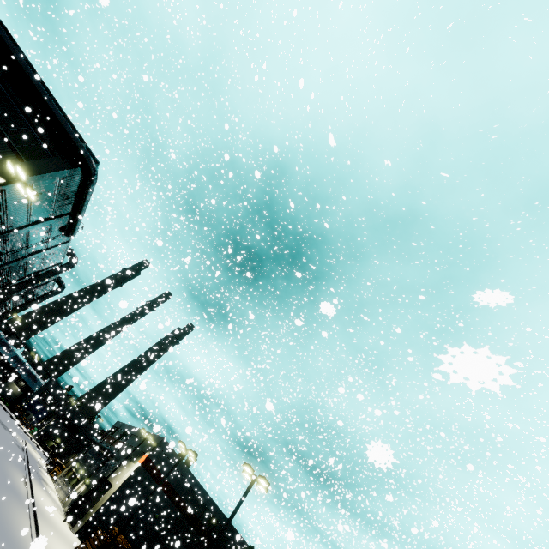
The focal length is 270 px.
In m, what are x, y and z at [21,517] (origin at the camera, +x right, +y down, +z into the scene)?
(-17.63, 16.97, 19.16)

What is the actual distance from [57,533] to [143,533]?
12.5 m

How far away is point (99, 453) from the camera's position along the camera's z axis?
140ft

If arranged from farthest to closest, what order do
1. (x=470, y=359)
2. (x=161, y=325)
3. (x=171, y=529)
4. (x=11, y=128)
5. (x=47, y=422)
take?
1. (x=47, y=422)
2. (x=171, y=529)
3. (x=11, y=128)
4. (x=161, y=325)
5. (x=470, y=359)

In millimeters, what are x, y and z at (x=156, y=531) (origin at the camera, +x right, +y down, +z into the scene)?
(-13716, 29877, 31922)

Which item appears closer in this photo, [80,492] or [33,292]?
[80,492]

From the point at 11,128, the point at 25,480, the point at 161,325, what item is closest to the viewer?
the point at 161,325

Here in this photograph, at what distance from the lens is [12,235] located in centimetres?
2278

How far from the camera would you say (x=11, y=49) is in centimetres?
1761

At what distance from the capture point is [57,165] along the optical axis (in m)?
18.5

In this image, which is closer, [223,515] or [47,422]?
[223,515]

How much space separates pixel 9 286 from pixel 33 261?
3.82m

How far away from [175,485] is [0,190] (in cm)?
3639

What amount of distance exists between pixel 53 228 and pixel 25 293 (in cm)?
2190

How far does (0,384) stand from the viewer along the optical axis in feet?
244

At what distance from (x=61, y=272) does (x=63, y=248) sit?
146 inches

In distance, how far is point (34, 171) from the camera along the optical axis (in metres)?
17.5

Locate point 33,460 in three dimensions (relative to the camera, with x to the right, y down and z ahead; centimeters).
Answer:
(-3558, 2746, 4059)

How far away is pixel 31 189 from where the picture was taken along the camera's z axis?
53.5 ft

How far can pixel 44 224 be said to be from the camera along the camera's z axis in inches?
951

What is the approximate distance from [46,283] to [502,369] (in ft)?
178

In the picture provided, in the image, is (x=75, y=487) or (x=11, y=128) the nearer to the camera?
(x=11, y=128)

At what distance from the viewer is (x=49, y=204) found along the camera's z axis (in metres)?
22.4
